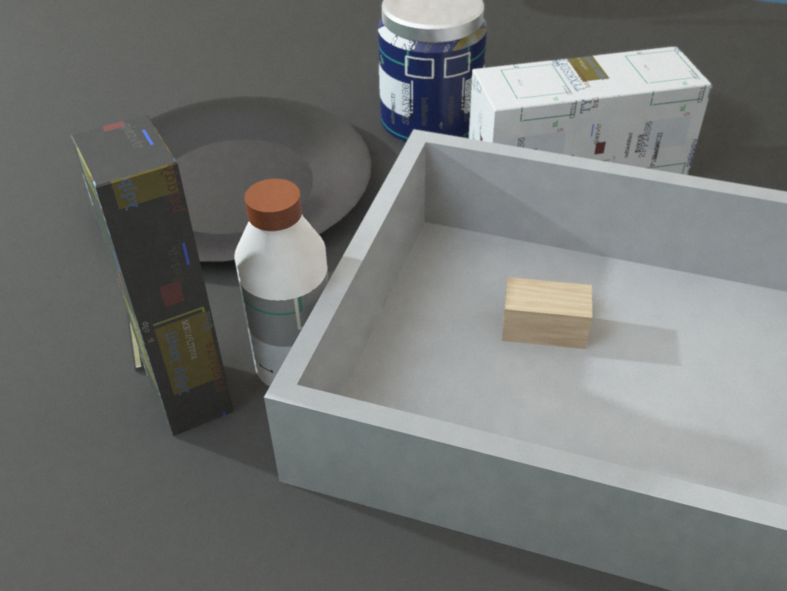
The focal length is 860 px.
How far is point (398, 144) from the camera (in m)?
0.737
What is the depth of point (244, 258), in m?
0.479
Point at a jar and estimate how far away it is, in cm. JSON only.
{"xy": [429, 65], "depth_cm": 67.3}
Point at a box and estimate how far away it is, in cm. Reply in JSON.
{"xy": [156, 267], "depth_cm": 43.1}
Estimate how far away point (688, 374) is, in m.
0.541
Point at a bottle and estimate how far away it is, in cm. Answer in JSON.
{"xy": [277, 272], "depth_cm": 47.3}
